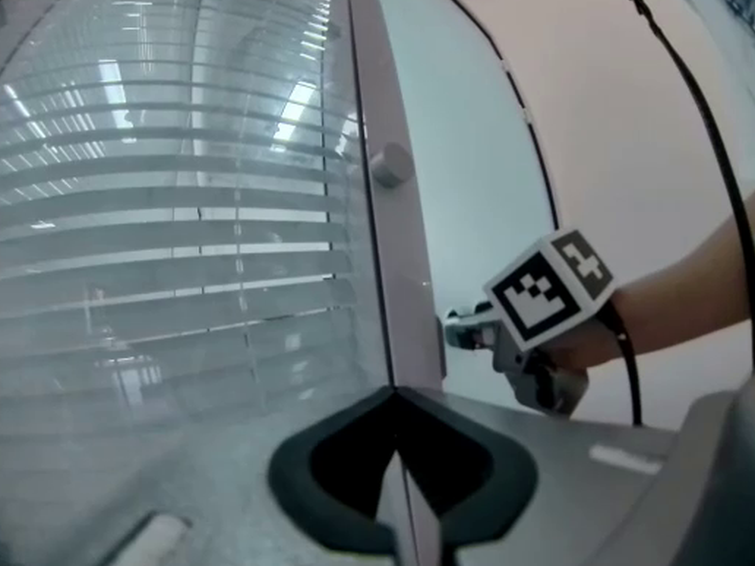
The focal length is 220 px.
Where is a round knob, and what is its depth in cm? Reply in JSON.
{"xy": [387, 168], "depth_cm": 13.7}
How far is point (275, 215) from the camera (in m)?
0.112
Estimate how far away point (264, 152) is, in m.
0.108
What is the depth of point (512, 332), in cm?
15.6
